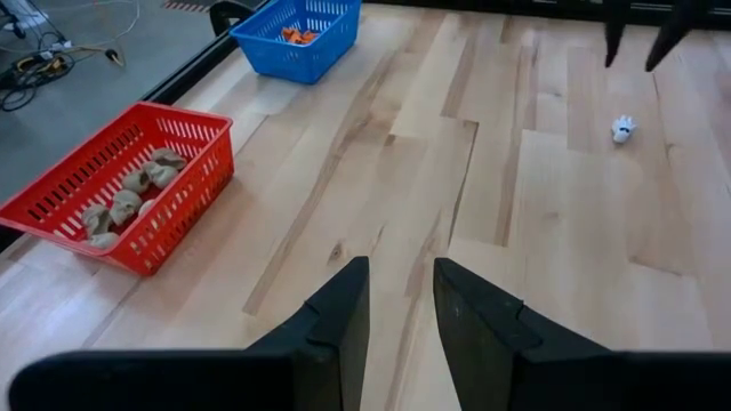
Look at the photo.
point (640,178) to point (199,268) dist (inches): 15
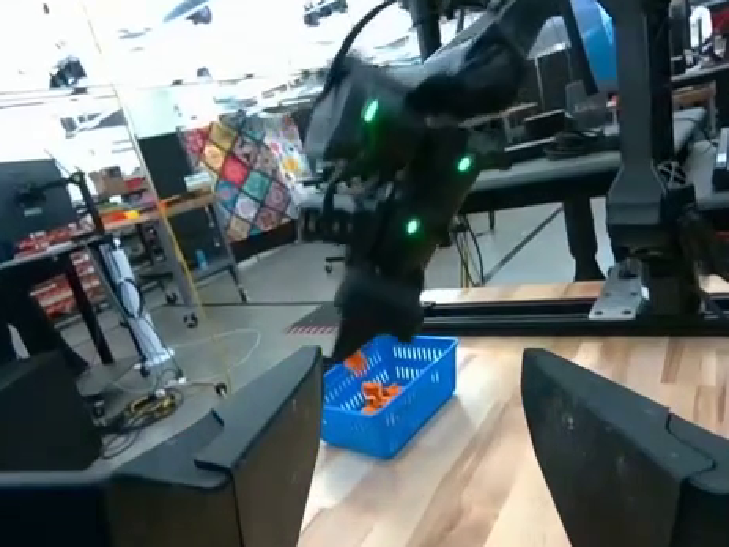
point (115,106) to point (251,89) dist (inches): 57
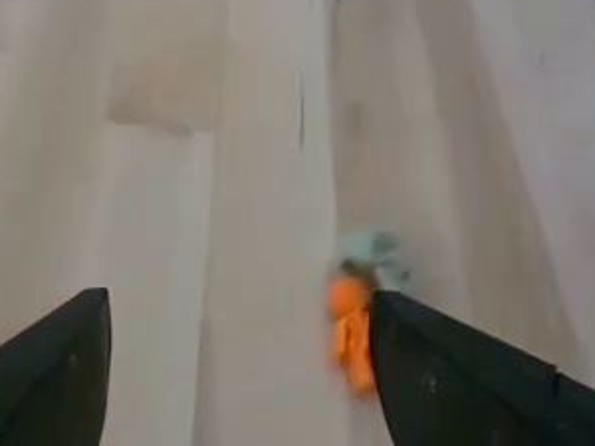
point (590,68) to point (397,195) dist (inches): 5
